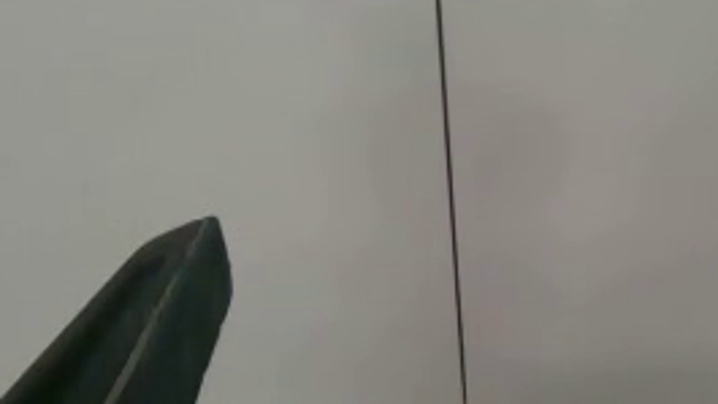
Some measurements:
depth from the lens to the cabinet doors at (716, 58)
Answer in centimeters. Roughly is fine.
About 50 cm

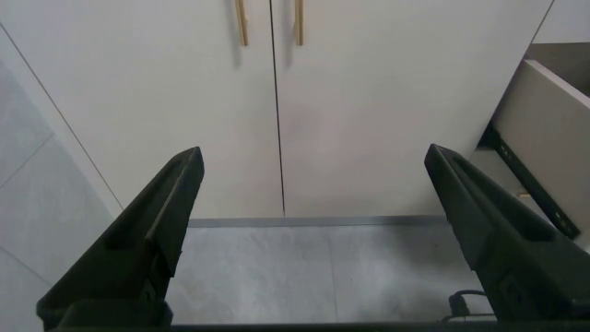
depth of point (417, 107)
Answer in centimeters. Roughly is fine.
About 54 cm

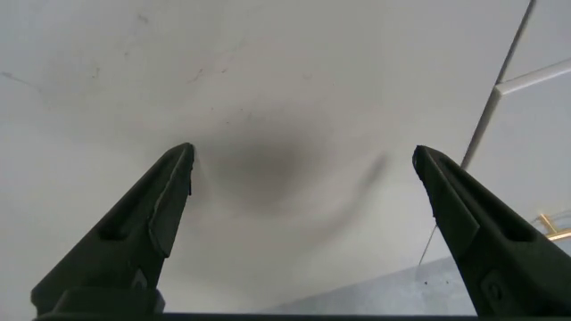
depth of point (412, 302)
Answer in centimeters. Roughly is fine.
About 56 cm

